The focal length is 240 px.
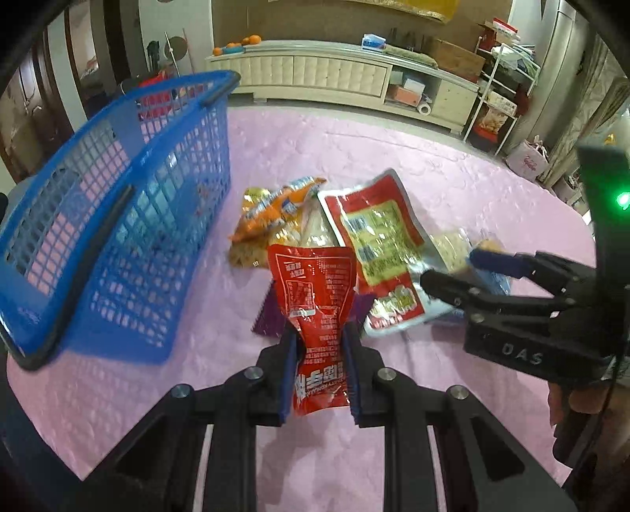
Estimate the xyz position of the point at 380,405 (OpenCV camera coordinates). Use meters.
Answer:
(0.019, 0.044, 0.064)

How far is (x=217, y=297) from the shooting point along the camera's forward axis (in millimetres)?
182

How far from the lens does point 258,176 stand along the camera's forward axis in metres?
0.258

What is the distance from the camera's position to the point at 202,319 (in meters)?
0.172

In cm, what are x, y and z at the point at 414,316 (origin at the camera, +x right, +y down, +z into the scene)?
(7.1, 3.9, 16.8)

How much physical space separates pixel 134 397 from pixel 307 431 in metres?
0.141

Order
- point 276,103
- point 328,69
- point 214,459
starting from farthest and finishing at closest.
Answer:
point 276,103, point 328,69, point 214,459

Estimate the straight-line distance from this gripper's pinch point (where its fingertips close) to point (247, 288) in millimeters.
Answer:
83

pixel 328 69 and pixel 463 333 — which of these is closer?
pixel 463 333

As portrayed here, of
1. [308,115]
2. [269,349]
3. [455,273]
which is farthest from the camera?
[308,115]

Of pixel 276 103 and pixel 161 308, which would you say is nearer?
pixel 161 308

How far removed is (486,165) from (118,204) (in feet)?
1.612

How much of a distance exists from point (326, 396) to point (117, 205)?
13.1 cm

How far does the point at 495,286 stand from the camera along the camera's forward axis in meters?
0.177

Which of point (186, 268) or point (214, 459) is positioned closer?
point (214, 459)

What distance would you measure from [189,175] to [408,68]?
1.470 meters

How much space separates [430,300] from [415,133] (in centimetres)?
134.6

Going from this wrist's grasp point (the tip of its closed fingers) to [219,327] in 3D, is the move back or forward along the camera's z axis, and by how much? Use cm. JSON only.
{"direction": "forward", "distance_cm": 4.0}

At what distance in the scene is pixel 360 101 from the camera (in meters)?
1.183

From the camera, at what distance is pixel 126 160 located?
0.204 metres

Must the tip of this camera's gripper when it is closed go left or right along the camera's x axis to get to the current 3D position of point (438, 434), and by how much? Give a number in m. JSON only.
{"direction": "right", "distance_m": 0.040}

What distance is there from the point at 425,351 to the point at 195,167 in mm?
228

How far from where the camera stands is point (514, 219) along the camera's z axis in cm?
26.9

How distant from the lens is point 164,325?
145mm

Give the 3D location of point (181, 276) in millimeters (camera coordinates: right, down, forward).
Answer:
(-108, 10, 169)

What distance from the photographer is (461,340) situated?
0.178 meters

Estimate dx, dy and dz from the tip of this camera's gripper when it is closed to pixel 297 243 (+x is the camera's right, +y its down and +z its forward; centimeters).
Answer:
(-1.8, -5.2, 7.4)
